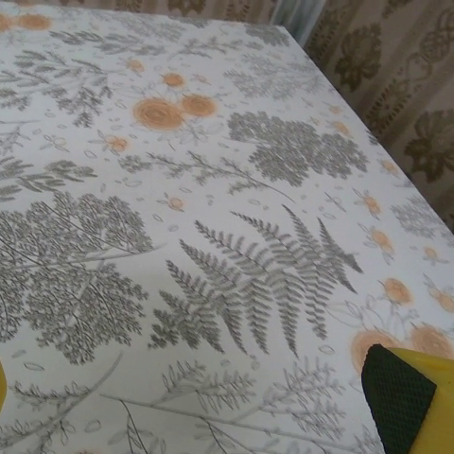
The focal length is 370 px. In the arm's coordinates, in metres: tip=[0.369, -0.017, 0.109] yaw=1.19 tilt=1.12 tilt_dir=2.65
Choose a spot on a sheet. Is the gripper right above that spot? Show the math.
Sheet: at (140, 207)
Spot straight below the gripper: (142, 432)
Error right in the picture ≈ -0.008 m
Error up in the picture ≈ 0.131 m
Picture right, in the arm's axes = (cos(yaw), sin(yaw)) = (cos(1.19), sin(1.19)) = (0.372, 0.928)
Picture up, in the arm's axes = (-sin(yaw), cos(yaw)) = (-0.928, 0.372)
Move = error right * picture right + error up * picture up = -0.008 * (0.372, 0.928) + 0.131 * (-0.928, 0.372) = (-0.125, 0.041) m
New position = tip + move = (0.369, -0.017) + (-0.125, 0.041) = (0.244, 0.024) m
Distance to move = sqrt((-0.125)^2 + 0.041^2) = 0.132 m
Lined up (within 0.02 m)? 0.132 >= 0.02, so no
